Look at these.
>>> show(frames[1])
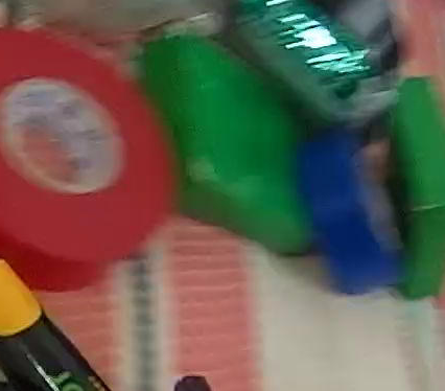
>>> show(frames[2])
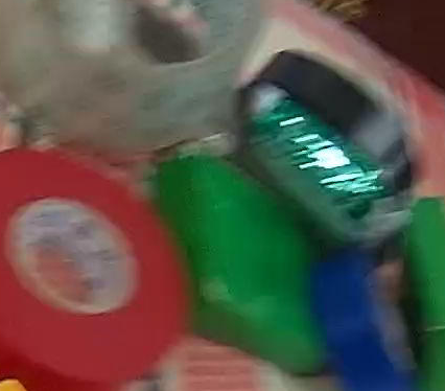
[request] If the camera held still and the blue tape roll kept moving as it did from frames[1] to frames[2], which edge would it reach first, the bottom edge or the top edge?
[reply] the bottom edge
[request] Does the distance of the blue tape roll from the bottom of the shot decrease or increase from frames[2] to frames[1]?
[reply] increase
